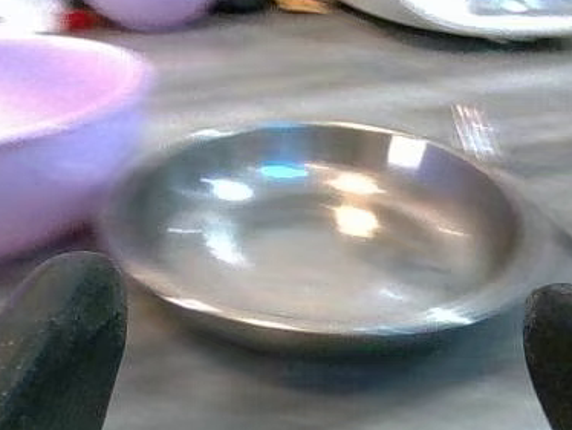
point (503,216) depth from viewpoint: 0.237 meters
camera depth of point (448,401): 0.190 meters
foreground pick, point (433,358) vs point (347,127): point (433,358)
